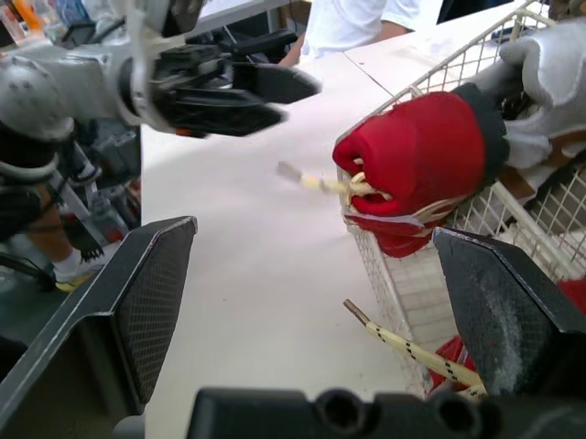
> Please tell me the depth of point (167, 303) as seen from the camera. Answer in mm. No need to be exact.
The range from the camera to point (167, 303) is 80 mm.
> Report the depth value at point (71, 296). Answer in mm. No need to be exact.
The distance from the camera to point (71, 296) is 62 mm.
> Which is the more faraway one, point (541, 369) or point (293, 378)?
Between point (293, 378) and point (541, 369), the one that lies farther from the camera is point (293, 378).
